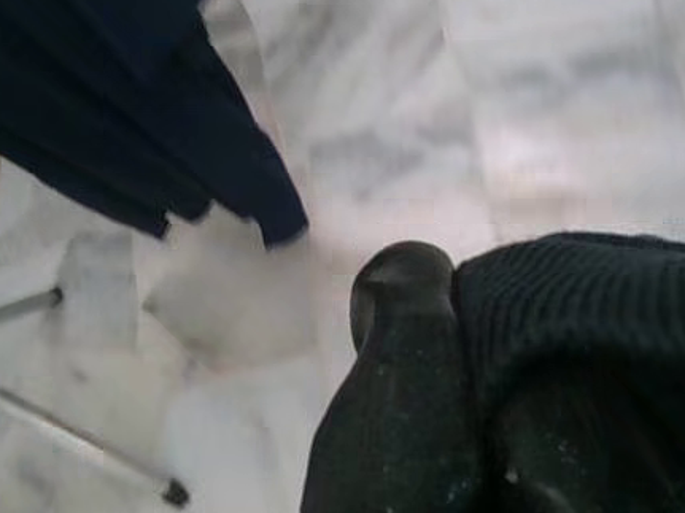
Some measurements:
The surface at (53, 335) and the surface at (676, 75): which one is nearer to the camera?
Answer: surface at (676, 75)
Depth to the surface at (399, 213), please. Measure in mm.
Answer: 859
Find the distance between the surface at (644, 69) and the surface at (53, 335). Measure in mm.
Answer: 969
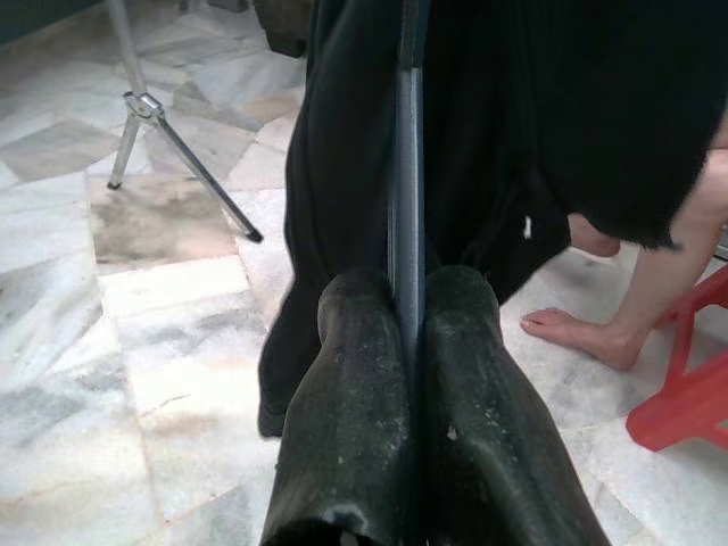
The surface at (539, 412) and the surface at (187, 515): which one is nearer to the camera?
Answer: surface at (539, 412)
Depth to the surface at (41, 476), please. Measure in mm.
Answer: 728
Find the distance between the surface at (614, 258) and the surface at (41, 476). Measure in mm.
Answer: 1230
